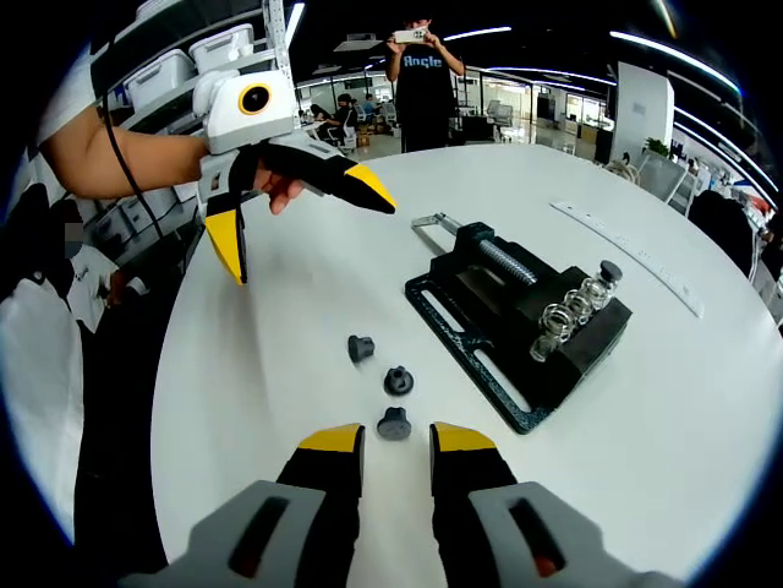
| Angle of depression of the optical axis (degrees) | 42 deg |
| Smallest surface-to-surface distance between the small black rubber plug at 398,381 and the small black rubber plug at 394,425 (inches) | 0.5 inches |
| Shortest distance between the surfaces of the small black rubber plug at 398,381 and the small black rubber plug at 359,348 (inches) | 0.9 inches |
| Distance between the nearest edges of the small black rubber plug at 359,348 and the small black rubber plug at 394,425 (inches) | 1.7 inches |
